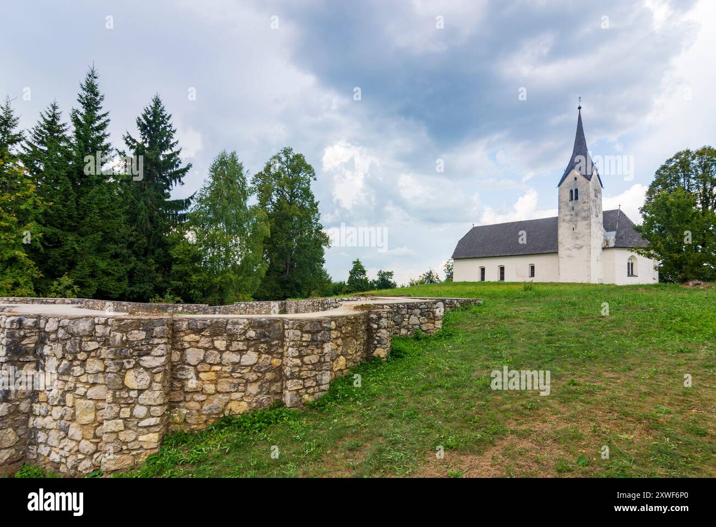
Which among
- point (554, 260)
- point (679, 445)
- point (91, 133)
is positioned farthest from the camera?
point (554, 260)

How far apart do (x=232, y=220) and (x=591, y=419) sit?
28.5m

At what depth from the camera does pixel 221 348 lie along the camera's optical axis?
5.55m

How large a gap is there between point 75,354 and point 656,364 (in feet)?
34.2

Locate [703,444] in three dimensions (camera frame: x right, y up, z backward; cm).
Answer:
(424, -222, -415)

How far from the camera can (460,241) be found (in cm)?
4706

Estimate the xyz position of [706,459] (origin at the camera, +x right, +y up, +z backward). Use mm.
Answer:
(4010, -2250, -3881)

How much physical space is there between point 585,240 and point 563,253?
2.38m

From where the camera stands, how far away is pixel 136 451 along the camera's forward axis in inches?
192

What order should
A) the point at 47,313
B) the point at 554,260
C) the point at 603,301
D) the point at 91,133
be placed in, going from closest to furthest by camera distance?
the point at 47,313
the point at 603,301
the point at 91,133
the point at 554,260

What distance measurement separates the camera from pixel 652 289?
56.0 ft

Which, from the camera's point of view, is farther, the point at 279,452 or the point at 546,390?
the point at 546,390

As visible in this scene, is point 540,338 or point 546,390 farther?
point 540,338

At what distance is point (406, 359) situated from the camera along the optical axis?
835 cm

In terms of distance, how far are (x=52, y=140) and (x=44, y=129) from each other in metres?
1.99

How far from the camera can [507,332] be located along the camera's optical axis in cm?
991

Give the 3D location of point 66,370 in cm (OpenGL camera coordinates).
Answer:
(-434, -159, -503)

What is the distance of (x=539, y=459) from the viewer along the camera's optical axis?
4.14 meters

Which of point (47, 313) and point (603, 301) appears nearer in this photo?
point (47, 313)

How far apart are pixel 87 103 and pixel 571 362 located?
3594cm

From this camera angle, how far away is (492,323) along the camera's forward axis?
11.1m

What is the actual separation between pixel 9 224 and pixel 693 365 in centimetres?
2544

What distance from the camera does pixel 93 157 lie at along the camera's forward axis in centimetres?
2466
